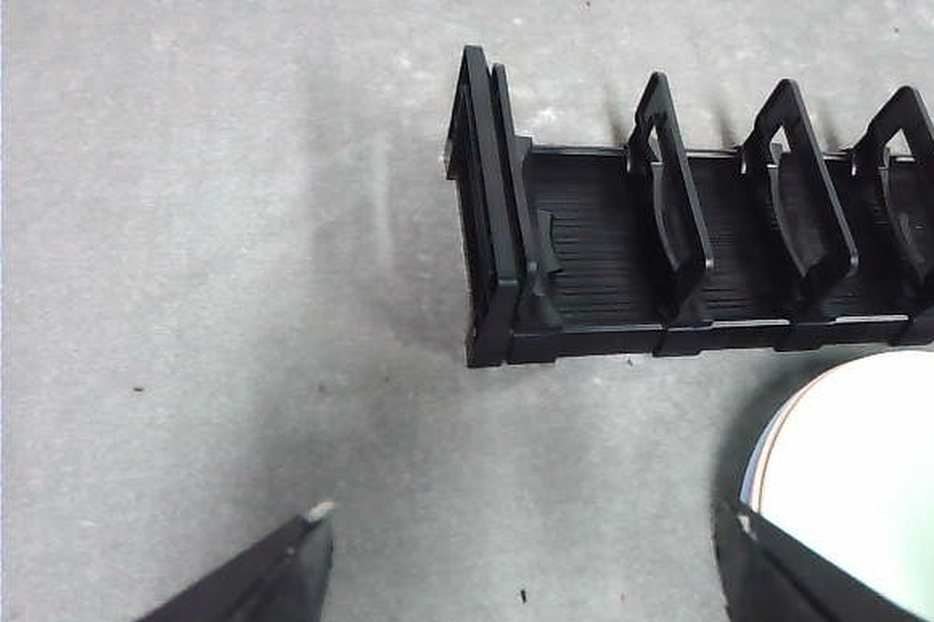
Is the claim 'the green plate at 901,492 is not on the right side of the photo' correct?
(A) yes
(B) no
Answer: B
If this photo were printed on thin paper and viewed from the front, which side would the green plate at 901,492 be on, left or right?
(A) right
(B) left
Answer: A
